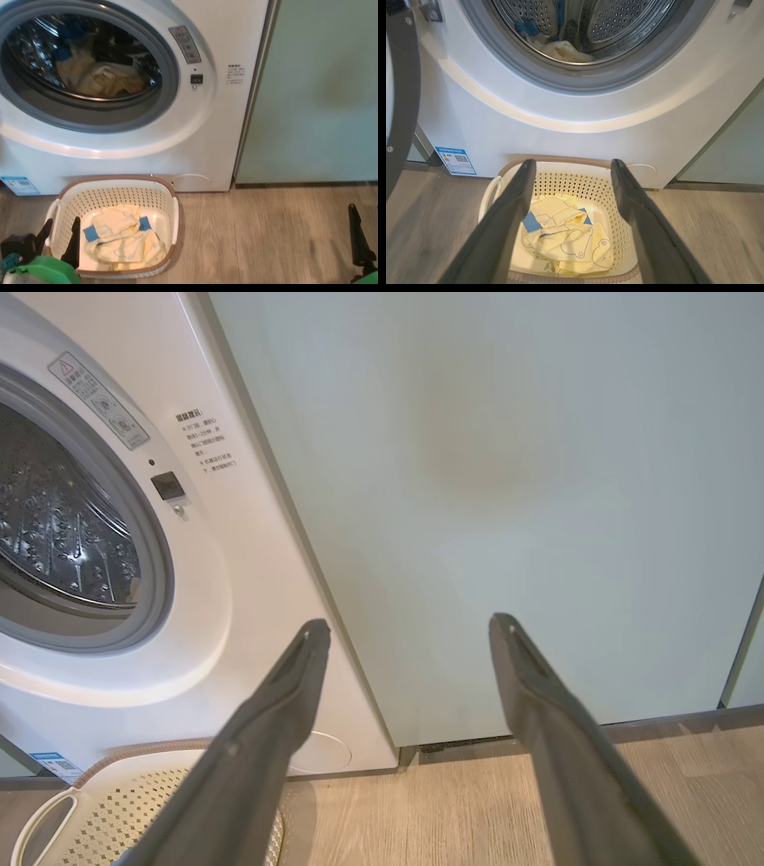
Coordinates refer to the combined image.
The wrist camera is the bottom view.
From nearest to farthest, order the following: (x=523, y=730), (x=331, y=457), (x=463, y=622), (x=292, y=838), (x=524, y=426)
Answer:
(x=523, y=730), (x=524, y=426), (x=331, y=457), (x=463, y=622), (x=292, y=838)

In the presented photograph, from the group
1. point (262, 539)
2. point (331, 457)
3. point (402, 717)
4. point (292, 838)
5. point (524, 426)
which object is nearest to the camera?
point (524, 426)

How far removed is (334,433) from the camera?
29.8cm

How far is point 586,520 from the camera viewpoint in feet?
1.051

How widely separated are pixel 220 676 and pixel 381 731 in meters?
0.216

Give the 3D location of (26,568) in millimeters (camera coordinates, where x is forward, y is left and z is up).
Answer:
(538, 481, 13)

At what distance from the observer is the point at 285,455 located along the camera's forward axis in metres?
0.312

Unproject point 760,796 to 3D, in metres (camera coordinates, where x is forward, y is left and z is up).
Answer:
(0.423, -0.473, -0.273)

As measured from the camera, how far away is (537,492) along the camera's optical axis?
310 millimetres

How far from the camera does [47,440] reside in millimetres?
404

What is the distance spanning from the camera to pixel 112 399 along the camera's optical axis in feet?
1.041

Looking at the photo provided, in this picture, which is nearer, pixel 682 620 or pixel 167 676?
pixel 682 620

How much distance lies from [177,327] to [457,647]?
36.5cm

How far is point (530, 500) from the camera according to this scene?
314 mm

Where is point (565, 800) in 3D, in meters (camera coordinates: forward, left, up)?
(0.061, -0.031, -0.037)

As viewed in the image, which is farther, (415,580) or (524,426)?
(415,580)

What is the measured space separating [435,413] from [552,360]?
87mm

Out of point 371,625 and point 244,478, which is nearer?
point 244,478

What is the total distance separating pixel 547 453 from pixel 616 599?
17.3cm

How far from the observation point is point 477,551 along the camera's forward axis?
1.138 feet

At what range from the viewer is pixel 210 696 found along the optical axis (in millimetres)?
497

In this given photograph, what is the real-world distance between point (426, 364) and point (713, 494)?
26.5 centimetres

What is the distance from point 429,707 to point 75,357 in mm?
479
